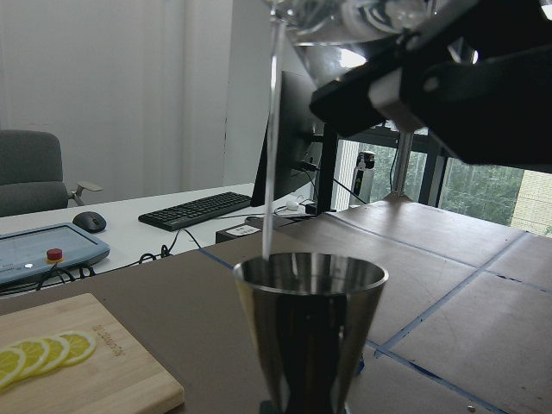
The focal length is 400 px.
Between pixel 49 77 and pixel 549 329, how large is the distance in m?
2.50

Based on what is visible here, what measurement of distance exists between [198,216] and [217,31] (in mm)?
1431

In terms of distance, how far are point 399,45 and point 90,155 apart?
2626 mm

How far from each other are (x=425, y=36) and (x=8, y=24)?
2470mm

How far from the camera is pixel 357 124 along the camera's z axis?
0.24 m

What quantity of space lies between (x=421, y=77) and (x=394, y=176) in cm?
117.3

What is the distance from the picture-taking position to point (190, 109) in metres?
2.47

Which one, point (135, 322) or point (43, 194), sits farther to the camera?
point (43, 194)

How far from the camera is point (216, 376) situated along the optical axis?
437 millimetres

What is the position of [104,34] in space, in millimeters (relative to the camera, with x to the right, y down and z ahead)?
(-1023, -1039, 2384)

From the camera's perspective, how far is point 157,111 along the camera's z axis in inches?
103.83

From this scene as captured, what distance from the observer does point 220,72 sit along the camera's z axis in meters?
2.28

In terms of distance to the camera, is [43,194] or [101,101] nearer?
[43,194]

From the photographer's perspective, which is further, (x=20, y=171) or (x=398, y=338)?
(x=20, y=171)

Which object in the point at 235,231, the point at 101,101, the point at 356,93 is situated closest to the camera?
the point at 356,93

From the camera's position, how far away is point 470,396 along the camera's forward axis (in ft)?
1.45

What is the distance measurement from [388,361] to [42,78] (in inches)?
94.27

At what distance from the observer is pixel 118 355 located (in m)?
0.43

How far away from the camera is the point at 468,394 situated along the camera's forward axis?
0.45 meters

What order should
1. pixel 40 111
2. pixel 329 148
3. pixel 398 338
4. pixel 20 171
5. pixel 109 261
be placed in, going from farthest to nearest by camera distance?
pixel 40 111 > pixel 20 171 > pixel 329 148 > pixel 109 261 > pixel 398 338

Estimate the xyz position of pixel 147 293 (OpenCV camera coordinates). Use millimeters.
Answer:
(-191, 125, 591)

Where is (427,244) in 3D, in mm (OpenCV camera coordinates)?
(346, 81, 920)

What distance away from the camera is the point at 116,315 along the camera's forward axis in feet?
1.74
